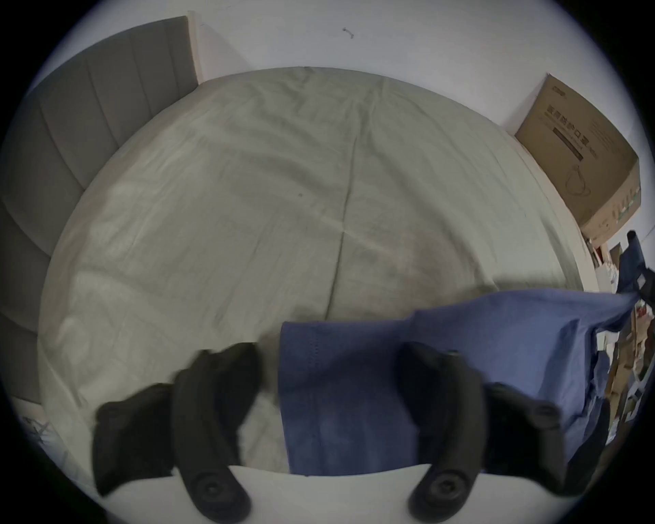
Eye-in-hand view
- depth order pixel (313, 134) vs pixel (382, 111) - farther: Pixel (382, 111).
- distance camera to pixel (388, 208): 14.9 cm.
- straight-line distance pixel (388, 208) to pixel (395, 161): 7.7 cm.
- pixel (279, 376) z distance from camera: 9.9 cm.
- sensor-to-pixel (296, 362) distance: 10.0 cm.
- pixel (395, 161) depth value: 18.2 cm.
- pixel (188, 179) distance from lens: 15.4 cm.
- pixel (296, 362)–pixel (279, 376) distance: 1.4 cm.
